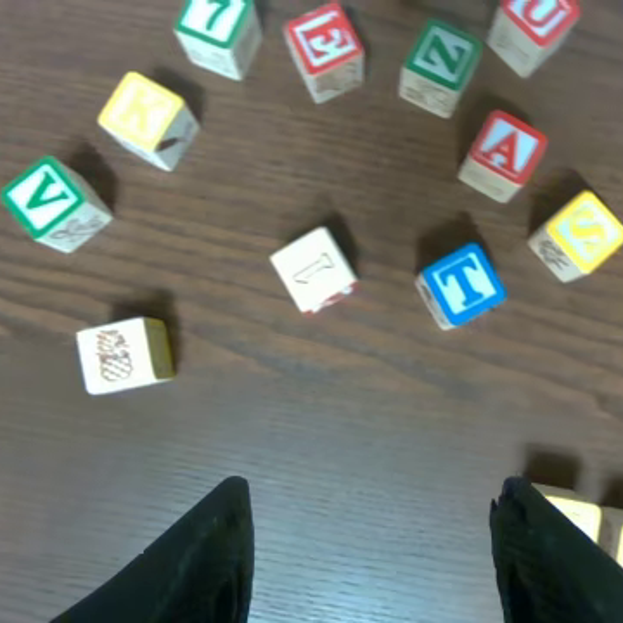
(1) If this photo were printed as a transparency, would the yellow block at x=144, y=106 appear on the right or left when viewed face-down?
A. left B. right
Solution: B
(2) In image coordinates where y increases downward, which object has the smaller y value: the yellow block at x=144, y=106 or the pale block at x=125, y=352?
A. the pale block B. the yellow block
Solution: B
